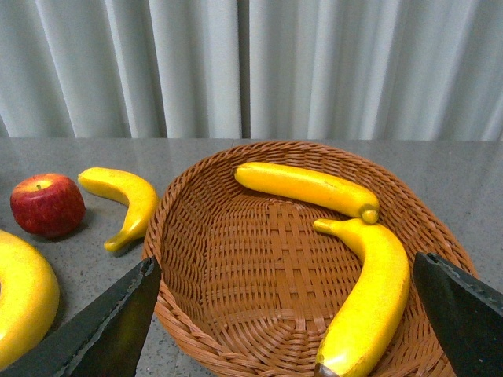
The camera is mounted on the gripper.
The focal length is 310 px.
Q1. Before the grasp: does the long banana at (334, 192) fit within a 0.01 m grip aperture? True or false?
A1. false

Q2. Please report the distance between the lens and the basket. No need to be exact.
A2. roughly 0.28 m

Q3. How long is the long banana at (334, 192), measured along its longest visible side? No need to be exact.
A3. roughly 0.17 m

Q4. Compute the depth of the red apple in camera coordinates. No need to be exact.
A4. roughly 0.32 m

